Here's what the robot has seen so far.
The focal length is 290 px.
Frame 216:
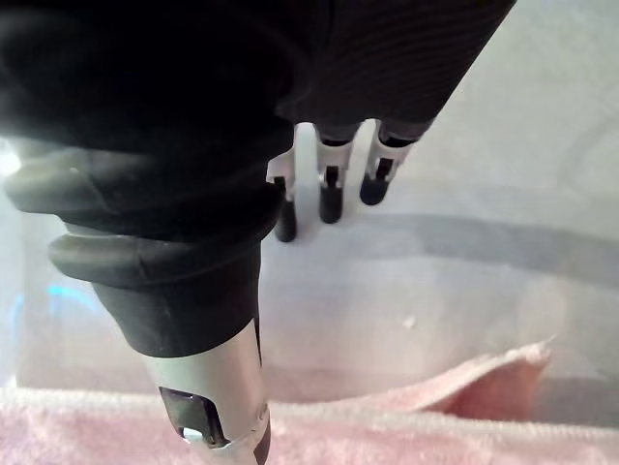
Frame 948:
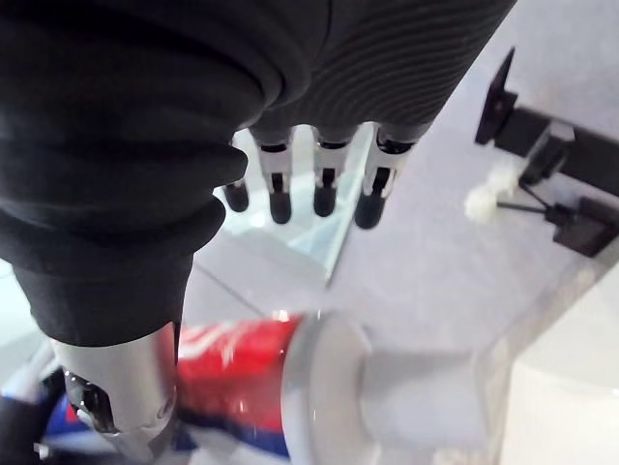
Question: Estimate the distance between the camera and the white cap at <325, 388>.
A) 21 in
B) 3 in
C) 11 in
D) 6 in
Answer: D

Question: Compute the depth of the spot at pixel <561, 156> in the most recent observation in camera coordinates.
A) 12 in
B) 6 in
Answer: A

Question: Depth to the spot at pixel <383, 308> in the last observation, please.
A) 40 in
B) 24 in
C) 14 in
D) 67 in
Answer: B

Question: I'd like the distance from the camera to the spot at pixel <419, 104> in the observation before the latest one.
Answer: 3 in

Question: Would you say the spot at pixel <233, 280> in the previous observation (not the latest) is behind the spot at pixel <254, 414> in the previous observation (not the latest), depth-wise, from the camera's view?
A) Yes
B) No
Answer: B

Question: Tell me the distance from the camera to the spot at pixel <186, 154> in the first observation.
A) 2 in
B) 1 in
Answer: A

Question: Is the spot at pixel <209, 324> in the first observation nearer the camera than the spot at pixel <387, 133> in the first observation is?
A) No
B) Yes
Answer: B

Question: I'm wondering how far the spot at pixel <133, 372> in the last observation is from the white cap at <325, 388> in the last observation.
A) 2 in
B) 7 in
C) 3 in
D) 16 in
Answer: C

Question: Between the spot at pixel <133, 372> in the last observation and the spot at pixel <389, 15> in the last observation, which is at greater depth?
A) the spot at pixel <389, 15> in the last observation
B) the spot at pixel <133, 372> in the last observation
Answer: B

